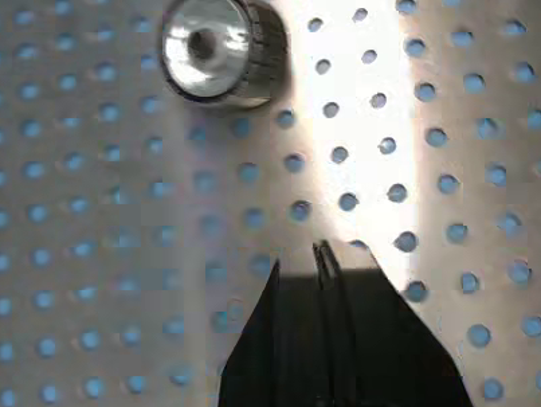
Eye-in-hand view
When the spot at pixel [239, 392] and the spot at pixel [257, 208] are compared by distance to the camera, the closer is the spot at pixel [239, 392].
The image puts the spot at pixel [193, 94] at a depth of 0.18 meters.
The spot at pixel [404, 353] appears at a camera distance of 0.07 meters.
The range from the camera to the spot at pixel [514, 81] is 0.17 meters.
The spot at pixel [440, 173] lies at roughly 0.17 meters from the camera.
